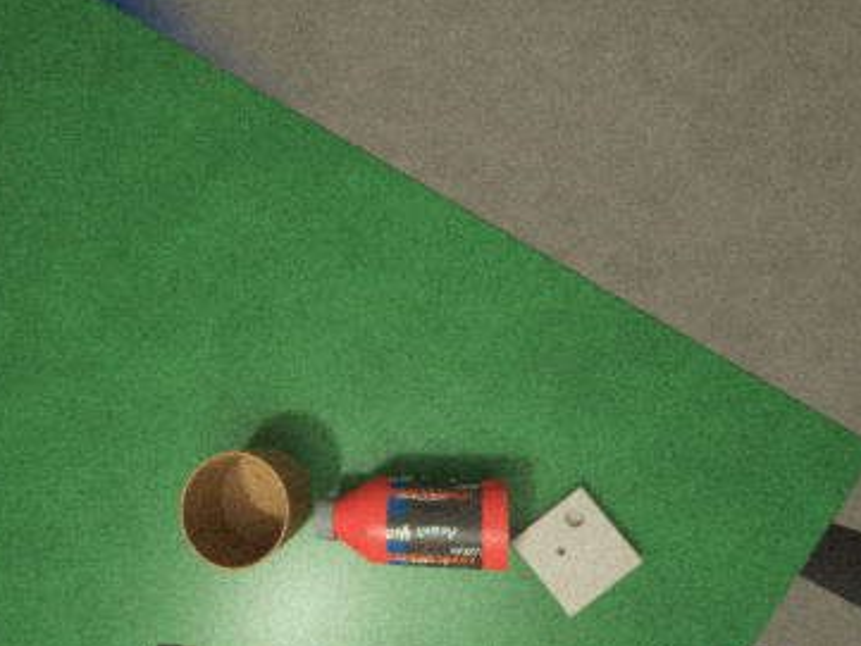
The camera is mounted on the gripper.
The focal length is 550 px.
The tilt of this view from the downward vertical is 10 degrees.
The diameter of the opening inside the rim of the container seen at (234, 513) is 7.3 centimeters.
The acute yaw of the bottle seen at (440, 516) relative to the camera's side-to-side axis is 0 degrees.
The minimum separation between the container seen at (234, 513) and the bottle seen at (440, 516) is 1.2 centimeters.
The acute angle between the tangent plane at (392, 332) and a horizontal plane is 0 degrees.
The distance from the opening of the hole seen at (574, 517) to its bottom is 0.7 centimeters.
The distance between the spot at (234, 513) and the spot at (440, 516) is 16.7 centimeters.
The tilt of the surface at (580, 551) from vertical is 90 degrees.
